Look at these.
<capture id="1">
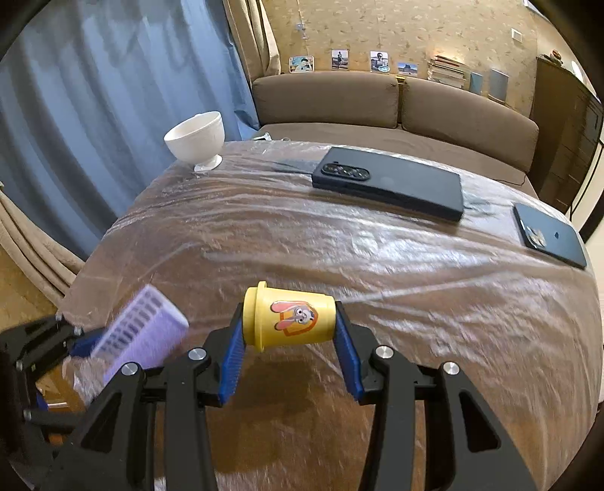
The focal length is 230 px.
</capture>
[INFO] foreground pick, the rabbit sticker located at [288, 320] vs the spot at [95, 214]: rabbit sticker located at [288, 320]
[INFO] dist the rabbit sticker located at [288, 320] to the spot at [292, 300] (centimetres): 0.9
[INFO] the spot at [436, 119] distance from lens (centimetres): 100.7
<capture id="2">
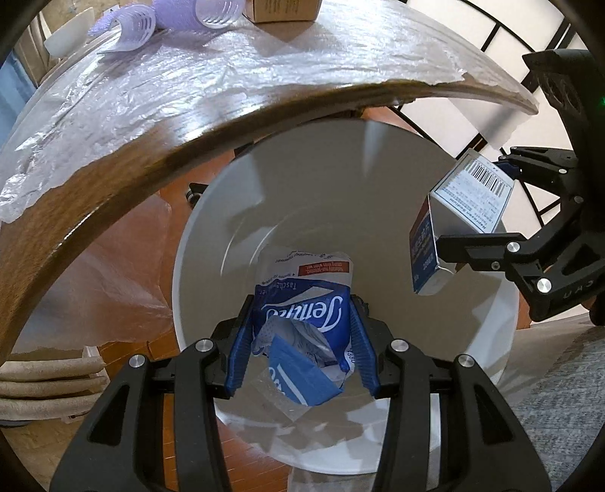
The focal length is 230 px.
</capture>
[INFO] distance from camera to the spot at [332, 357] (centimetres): 9.8
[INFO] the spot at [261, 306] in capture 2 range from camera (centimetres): 10.2
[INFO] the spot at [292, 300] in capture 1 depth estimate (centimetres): 10.0
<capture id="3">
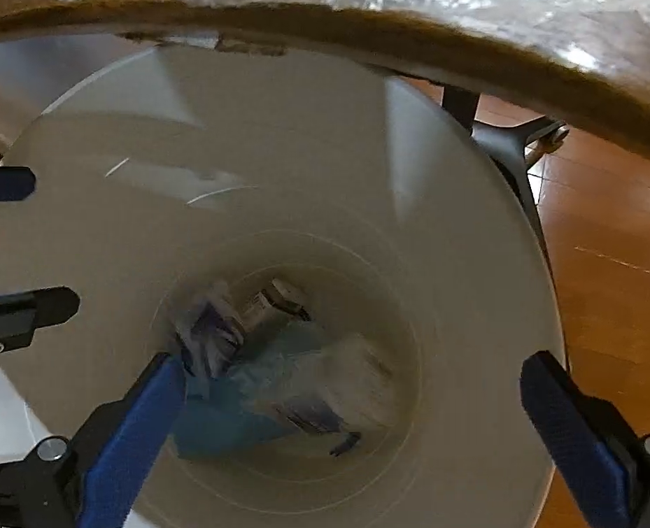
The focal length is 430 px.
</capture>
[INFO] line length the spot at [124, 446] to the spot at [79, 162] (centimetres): 14.3
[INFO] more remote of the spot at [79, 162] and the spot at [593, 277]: spot at [593, 277]
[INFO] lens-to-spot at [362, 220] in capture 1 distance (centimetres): 19.7
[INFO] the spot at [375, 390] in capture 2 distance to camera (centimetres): 6.2
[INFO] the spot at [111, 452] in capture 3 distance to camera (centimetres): 7.2
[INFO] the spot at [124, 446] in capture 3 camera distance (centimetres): 7.6
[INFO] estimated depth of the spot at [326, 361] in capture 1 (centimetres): 13.5
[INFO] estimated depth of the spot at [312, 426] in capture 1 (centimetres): 11.1
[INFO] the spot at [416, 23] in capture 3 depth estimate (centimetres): 5.9
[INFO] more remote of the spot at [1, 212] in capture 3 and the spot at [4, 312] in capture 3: spot at [1, 212] in capture 3
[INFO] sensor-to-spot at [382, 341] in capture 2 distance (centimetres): 8.1
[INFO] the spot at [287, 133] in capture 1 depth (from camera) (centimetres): 137.8
